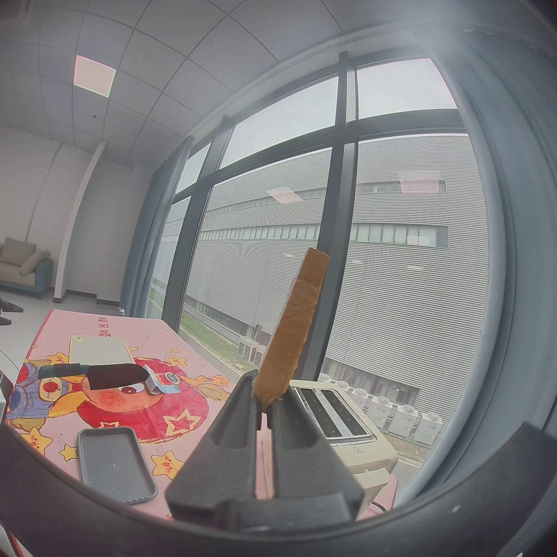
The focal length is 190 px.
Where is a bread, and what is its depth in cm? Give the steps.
Position in the image: (292, 328)
Opposite edges: (277, 324), (307, 336)
Apparent span = √((307 − 277)² + (336 − 324)²) = 32 px
Physical span ≈ 1.3 cm
Distance from the camera = focal length × physical span ÷ apparent span = 190 × 1.3 ÷ 32 = 7.7 cm
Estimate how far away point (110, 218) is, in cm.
286.2
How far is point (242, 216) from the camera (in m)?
1.308
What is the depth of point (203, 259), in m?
1.574
